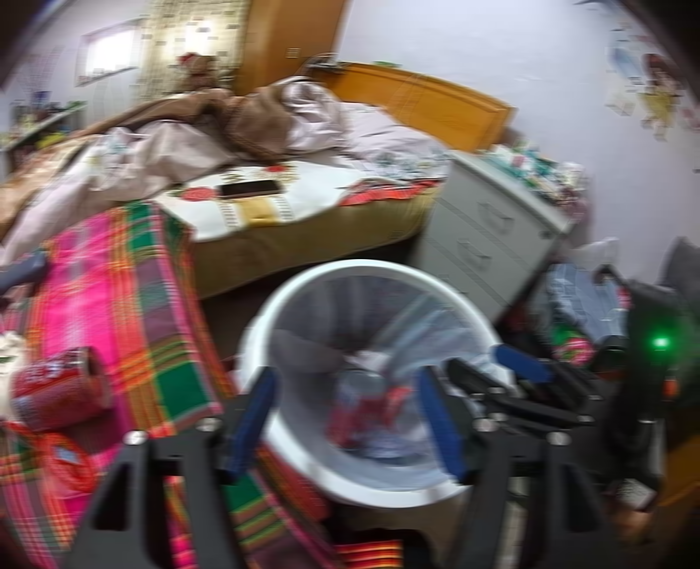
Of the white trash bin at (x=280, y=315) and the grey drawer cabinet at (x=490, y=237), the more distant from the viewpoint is the grey drawer cabinet.
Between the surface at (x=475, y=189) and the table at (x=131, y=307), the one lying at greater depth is the surface at (x=475, y=189).
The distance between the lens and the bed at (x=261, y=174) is 66.9 cm.
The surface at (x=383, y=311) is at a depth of 33.3 cm.
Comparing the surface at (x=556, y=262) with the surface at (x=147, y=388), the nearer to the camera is the surface at (x=147, y=388).
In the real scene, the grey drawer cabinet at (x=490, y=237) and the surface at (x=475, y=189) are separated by 14.2 cm, point to point.
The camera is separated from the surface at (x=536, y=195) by 60.1 cm.
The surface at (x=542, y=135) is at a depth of 70.4 cm.
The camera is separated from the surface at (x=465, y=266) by 76.8 cm.
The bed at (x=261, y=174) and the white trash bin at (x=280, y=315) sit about 59.9 cm from each other.
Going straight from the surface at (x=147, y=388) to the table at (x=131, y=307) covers 8.9 cm.
